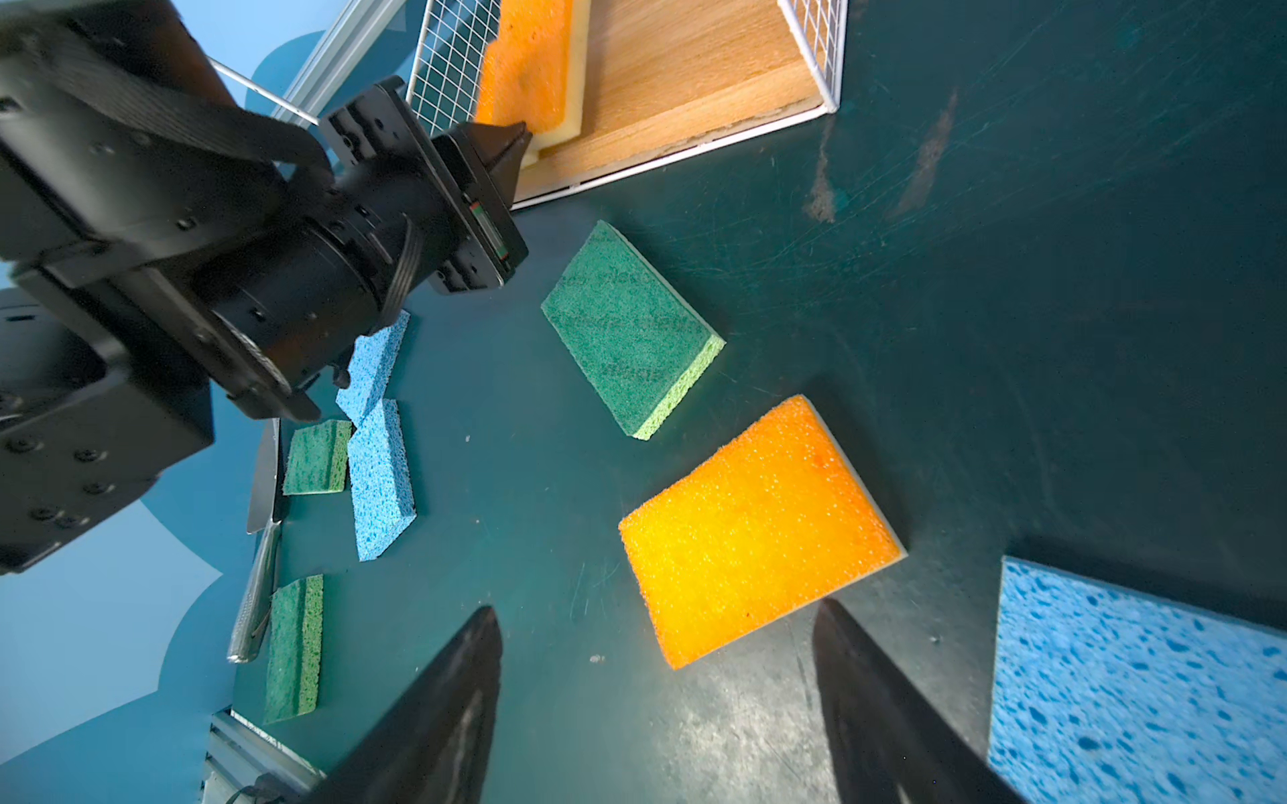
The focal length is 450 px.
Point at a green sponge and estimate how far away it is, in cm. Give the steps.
Pixel: (641, 344)
Opposite edges: (582, 370), (669, 285)
Size in the image = √((669 - 582)² + (370 - 285)²) = 122 px
True size ≈ 7.1 cm
Distance = focal length · true size / size in the image = 450 · 7.1 / 122 = 26.2 cm
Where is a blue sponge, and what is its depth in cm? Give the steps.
Pixel: (377, 453)
Opposite edges: (374, 407), (388, 547)
Size in the image = √((388 - 374)² + (547 - 407)²) = 141 px
True size ≈ 12.8 cm
Distance = focal length · true size / size in the image = 450 · 12.8 / 141 = 40.9 cm
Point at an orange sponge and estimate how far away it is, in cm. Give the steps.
Pixel: (771, 528)
Opposite edges: (639, 581), (855, 473)
Size in the image = √((855 - 639)² + (581 - 473)²) = 241 px
True size ≈ 11.4 cm
Distance = focal length · true size / size in the image = 450 · 11.4 / 241 = 21.3 cm
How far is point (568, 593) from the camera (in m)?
0.28
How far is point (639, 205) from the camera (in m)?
0.30
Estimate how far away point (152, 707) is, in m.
0.57
